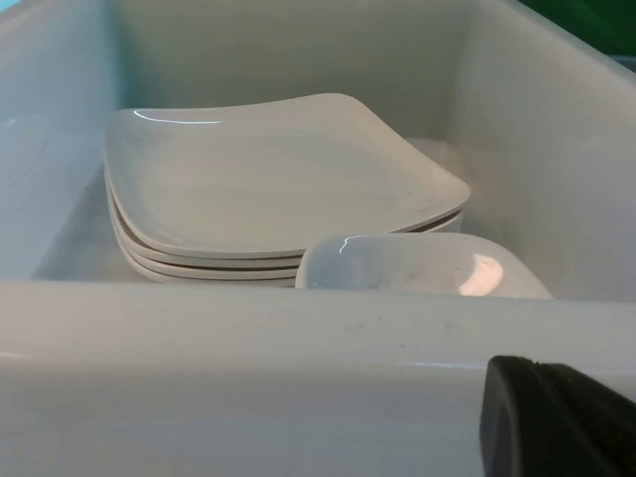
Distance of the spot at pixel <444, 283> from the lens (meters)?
Close to 0.326 m.
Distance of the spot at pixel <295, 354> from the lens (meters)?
Somewhere near 0.132 m.
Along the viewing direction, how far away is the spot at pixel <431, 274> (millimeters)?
That's 331 mm.
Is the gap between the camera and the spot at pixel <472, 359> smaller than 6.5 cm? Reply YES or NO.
NO
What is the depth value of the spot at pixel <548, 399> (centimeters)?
8.3 cm from the camera.
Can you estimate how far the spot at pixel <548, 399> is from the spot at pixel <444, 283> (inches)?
Around 9.7 in, point to point.
